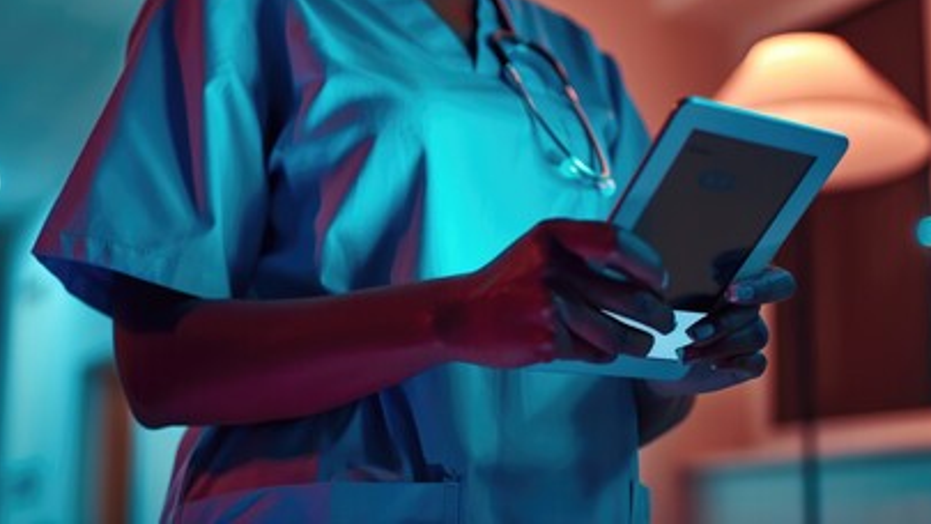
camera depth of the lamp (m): 3.23
